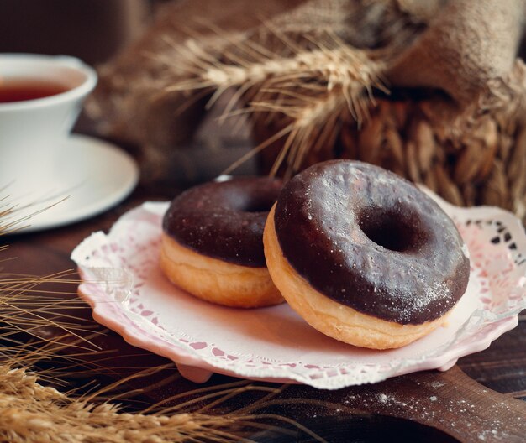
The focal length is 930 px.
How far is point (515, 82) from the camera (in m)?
0.484
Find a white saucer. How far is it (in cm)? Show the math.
Location: (78, 186)
Edges: (16, 230), (130, 156)
Apparent size = √((130 - 16)² + (230 - 156)²) = 136 px
True size ≈ 8.3 cm
Distance from the camera = focal length × true size / apparent size = 930 × 8.3 / 136 = 56.8 cm
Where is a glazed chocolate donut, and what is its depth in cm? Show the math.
Location: (365, 254)
Edges: (277, 200), (450, 308)
Apparent size = √((450 - 277)² + (308 - 200)²) = 204 px
True size ≈ 8.8 cm
Distance from the camera = focal length × true size / apparent size = 930 × 8.8 / 204 = 40.1 cm
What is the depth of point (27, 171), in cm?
54.0
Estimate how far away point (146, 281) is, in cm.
45.5
